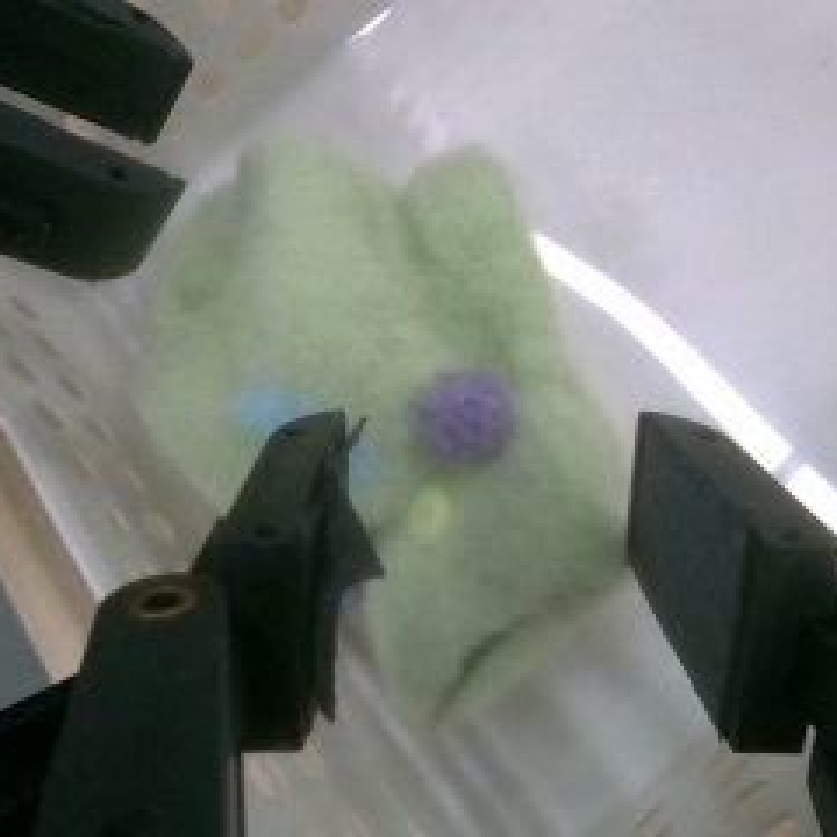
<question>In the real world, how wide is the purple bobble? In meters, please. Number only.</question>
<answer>0.017</answer>
